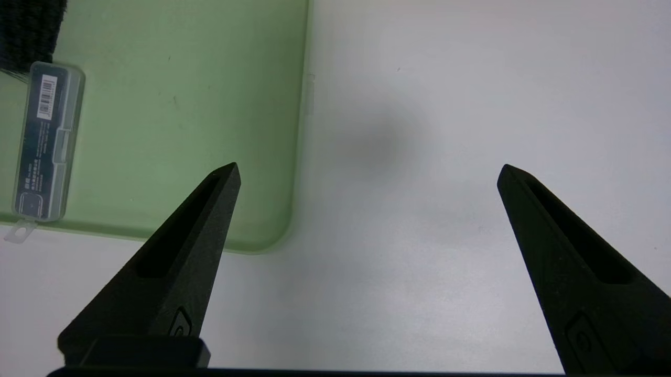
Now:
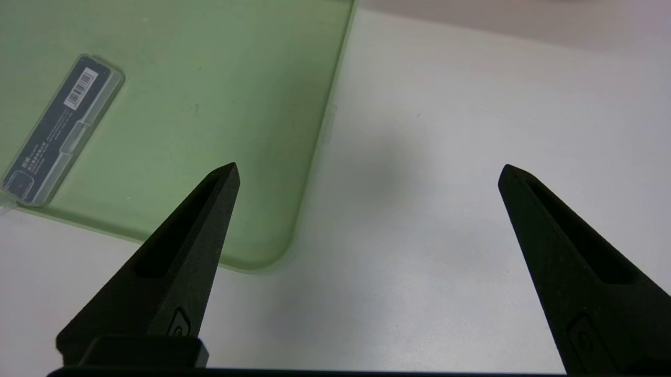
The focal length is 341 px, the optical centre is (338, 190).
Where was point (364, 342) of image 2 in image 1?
[377, 300]
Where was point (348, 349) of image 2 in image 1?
[363, 309]
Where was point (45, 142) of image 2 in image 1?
[38, 160]
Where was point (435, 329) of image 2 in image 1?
[443, 279]
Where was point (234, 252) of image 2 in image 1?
[238, 235]
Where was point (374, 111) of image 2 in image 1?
[353, 72]
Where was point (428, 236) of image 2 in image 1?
[425, 192]
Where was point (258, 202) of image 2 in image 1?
[253, 184]
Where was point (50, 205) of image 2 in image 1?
[64, 218]
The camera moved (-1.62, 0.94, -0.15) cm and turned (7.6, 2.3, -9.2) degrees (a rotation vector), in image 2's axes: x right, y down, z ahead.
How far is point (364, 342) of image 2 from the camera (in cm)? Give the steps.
Match in image 1: (377, 300)
Lens distortion: small
Without the rotation = (377, 300) rotated by (-7.6, -2.3, 9.2) degrees = (342, 356)
Shift in x = 342 - 364 = -22 px
Pixels from centre = 342 - 338 = 4 px
Depth = (focal length * move right - pixels from centre * move ahead) / shift = (341 * (-1.62) - 4 * (-0.15)) / (-22) = (-552.42 - (-0.6)) / (-22) = -551.82 / (-22) = 25.1 cm
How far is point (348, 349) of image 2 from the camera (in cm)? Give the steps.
Match in image 1: (363, 309)
Lens distortion: small
Without the rotation = (363, 309) rotated by (-7.6, -2.3, 9.2) degrees = (326, 364)
Shift in x = 326 - 348 = -22 px
Pixels from centre = 326 - 338 = -12 px
Depth = (focal length * move right - pixels from centre * move ahead) / shift = (341 * (-1.62) - (-12) * (-0.15)) / (-22) = (-552.42 - 1.8) / (-22) = -554.22 / (-22) = 25.2 cm
